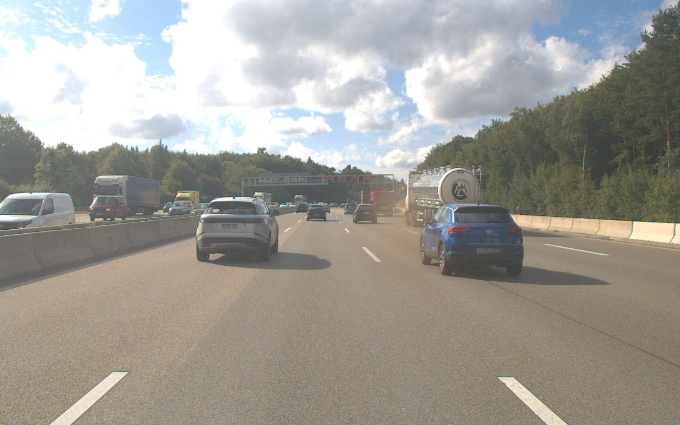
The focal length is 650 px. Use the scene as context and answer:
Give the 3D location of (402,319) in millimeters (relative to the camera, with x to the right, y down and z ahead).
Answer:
(843, 1389, 8922)

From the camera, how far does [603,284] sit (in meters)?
13.0

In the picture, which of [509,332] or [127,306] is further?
[127,306]

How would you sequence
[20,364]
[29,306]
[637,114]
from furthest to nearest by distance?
[637,114] → [29,306] → [20,364]

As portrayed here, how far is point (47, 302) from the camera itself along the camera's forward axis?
9987 millimetres

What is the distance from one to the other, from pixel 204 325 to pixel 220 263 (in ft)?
28.4

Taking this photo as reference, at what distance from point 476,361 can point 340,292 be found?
5.11 metres

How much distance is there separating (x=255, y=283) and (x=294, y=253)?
24.6ft

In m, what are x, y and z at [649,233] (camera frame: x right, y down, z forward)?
(13.33, 0.86, 28.42)

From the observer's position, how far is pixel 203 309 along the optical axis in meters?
9.43

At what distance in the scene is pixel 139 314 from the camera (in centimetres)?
888

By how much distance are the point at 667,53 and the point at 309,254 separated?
201 feet

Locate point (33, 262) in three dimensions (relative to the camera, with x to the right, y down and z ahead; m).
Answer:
(-6.62, 1.03, 14.00)

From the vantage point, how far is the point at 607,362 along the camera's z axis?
6540 mm

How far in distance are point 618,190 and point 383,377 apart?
65.9 meters

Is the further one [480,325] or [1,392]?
[480,325]

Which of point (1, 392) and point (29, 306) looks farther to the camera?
point (29, 306)

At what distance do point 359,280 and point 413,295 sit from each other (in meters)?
2.38

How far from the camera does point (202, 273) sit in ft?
46.9

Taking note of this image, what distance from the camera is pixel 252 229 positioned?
15154mm

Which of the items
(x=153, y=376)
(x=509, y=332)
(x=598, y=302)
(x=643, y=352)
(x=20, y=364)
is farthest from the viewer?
(x=598, y=302)

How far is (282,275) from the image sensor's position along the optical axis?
1402 cm

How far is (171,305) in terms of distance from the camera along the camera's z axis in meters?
9.85
